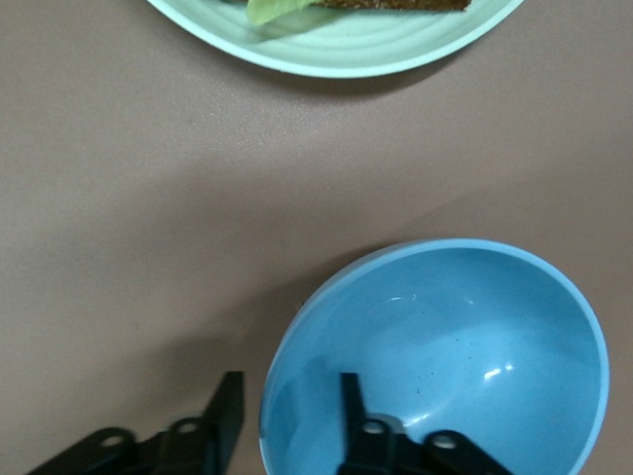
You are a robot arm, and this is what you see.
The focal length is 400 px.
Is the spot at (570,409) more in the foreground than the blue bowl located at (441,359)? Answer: Yes.
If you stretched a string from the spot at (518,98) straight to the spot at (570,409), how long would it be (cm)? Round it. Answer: Approx. 14 cm.
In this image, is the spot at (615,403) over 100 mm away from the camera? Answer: Yes.
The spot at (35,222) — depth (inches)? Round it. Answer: Approx. 7 in.
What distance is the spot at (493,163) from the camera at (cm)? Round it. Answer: Approx. 19 cm.
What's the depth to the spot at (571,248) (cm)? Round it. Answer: Approx. 20 cm.
